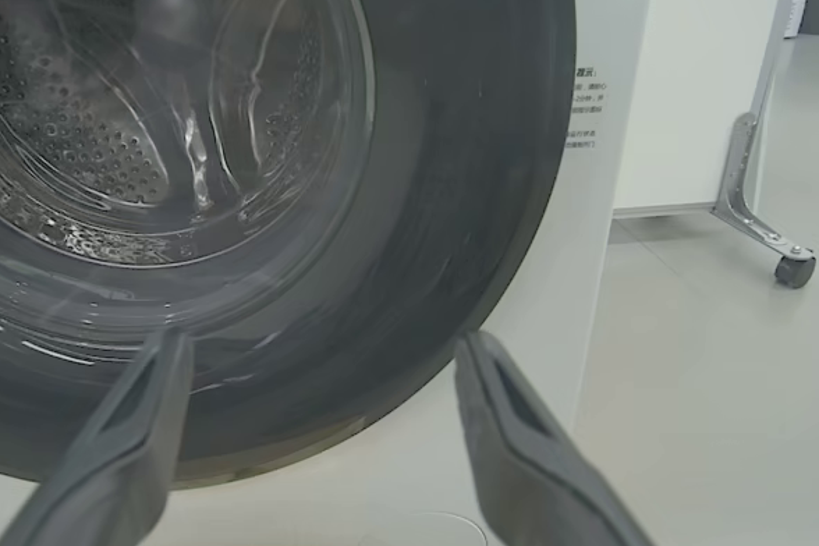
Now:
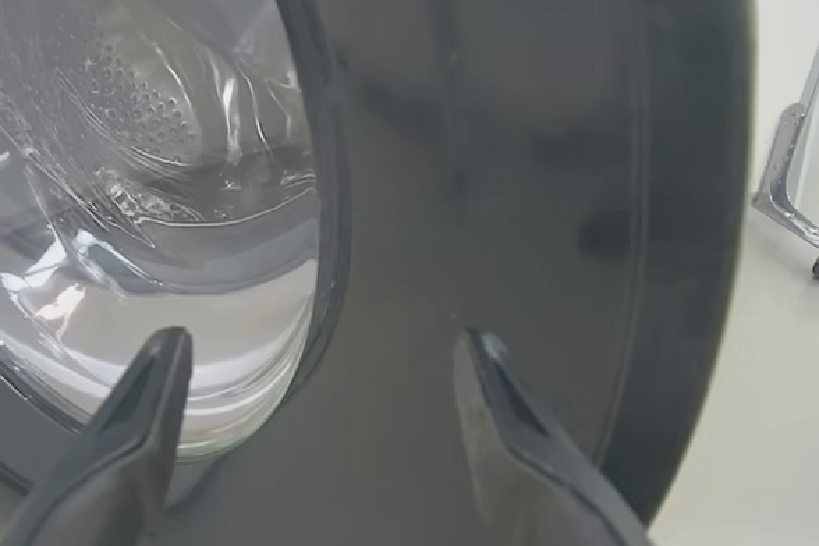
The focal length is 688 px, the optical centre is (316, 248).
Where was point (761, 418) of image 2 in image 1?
[735, 425]
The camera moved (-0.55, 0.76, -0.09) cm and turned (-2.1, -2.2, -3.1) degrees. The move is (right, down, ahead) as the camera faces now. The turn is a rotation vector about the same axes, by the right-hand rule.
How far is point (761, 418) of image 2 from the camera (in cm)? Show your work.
In image 1: (735, 425)
Lens distortion: small
Without the rotation = (735, 425) rotated by (2.1, 2.2, 3.1) degrees = (758, 426)
Shift in y = 426 - 418 = 8 px, too small to triangulate
Depth by eye: about 77.9 cm
